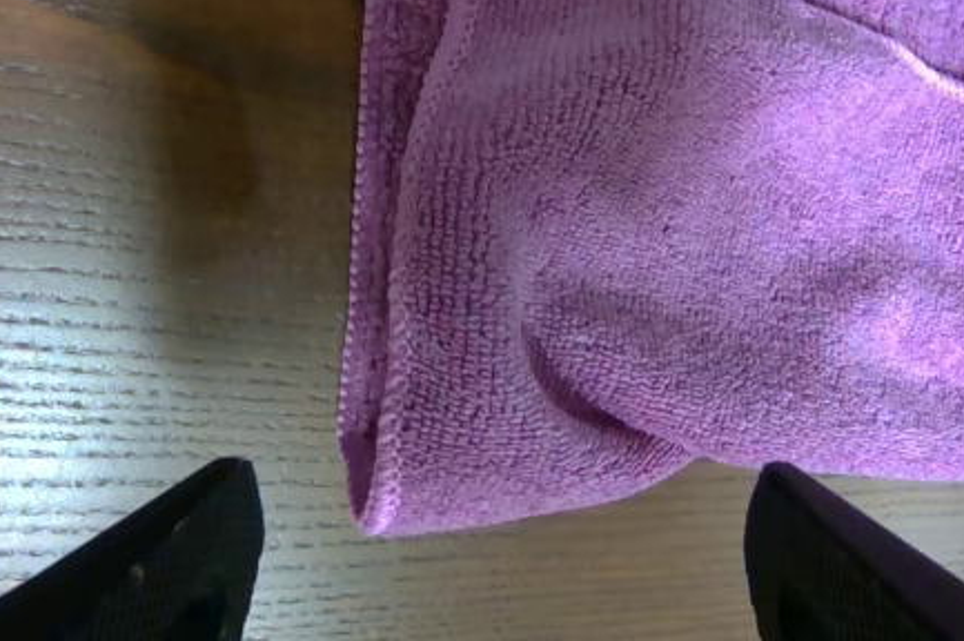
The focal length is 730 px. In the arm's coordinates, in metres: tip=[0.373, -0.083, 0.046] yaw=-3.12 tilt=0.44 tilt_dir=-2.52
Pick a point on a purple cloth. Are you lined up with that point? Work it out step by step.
Purple cloth: at (742, 248)
Where the gripper would land: (445, 431)
Offset right in the image ~ 0.070 m
Offset up in the image ~ 0.021 m
Image right, in the arm's axes = (cos(yaw), sin(yaw)) = (cos(-3.12), sin(-3.12)) = (-1.000, -0.022)
Image up, in the arm's axes = (-sin(yaw), cos(yaw)) = (0.022, -1.000)
Move = offset right * image right + offset up * image up = 0.070 * (-1.000, -0.022) + 0.021 * (0.022, -1.000) = (-0.070, -0.023) m
Target = tip + move = (0.373, -0.083) + (-0.070, -0.023) = (0.303, -0.106) m
Length of the move = sqrt((-0.070)**2 + (-0.023)**2) = 0.074 m
Lined up (within 0.02 m)? 0.074 >= 0.02, so no
